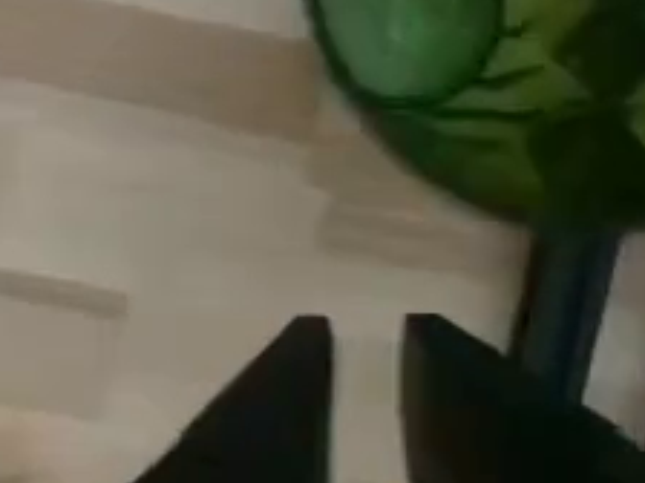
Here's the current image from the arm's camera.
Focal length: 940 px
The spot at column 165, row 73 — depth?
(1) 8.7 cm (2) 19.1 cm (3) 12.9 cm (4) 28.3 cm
4
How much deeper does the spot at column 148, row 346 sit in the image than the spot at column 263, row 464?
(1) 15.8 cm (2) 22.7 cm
2
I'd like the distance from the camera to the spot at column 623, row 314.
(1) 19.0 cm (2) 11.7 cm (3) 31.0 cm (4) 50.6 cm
3
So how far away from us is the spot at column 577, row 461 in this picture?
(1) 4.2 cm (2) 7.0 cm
2
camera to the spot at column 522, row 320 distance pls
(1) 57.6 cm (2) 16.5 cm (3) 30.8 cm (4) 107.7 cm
3
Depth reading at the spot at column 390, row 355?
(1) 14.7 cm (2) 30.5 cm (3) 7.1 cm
2
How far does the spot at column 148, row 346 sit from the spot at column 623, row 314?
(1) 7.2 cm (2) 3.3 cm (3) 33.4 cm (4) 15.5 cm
4
